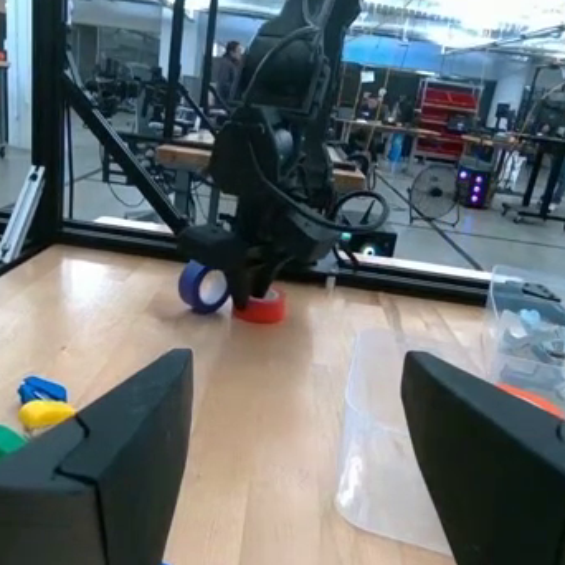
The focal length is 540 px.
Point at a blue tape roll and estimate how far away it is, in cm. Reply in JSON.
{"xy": [202, 283], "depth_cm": 61.5}
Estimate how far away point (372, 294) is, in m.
0.737
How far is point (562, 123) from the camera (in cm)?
454.7
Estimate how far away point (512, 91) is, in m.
4.600
